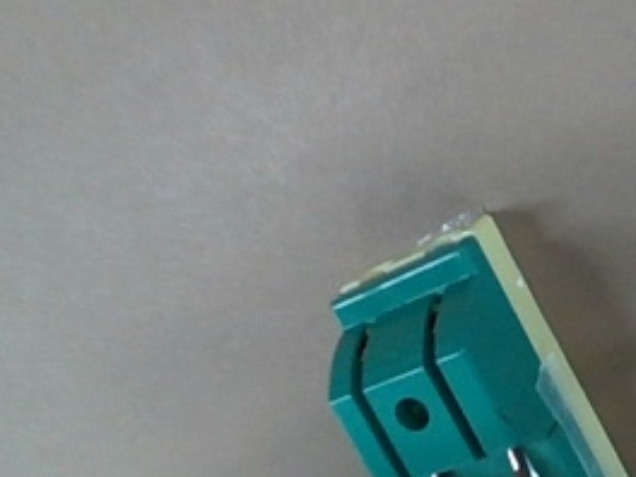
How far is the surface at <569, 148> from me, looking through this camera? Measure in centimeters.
~23.0 cm.

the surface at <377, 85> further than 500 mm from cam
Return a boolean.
False

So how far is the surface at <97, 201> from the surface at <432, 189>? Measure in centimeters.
~11.2 cm.

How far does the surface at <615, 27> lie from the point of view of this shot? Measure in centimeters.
~21.6 cm.

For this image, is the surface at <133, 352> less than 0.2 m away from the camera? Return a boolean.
False

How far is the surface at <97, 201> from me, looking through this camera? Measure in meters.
~0.306 m.

